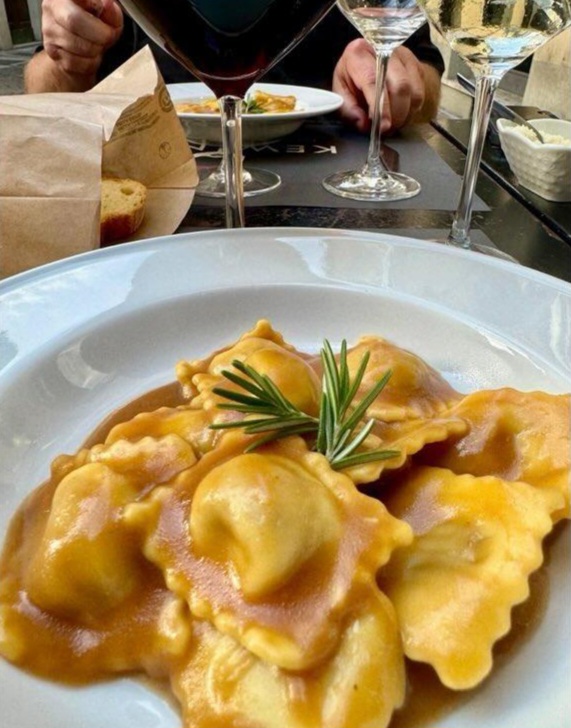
Distance from the bread slice at x=121, y=208 to the wine glass at x=248, y=182?
around 15.7 centimeters

From this vantage point, how far off is the wine glass at x=248, y=182?
around 99.5 centimeters

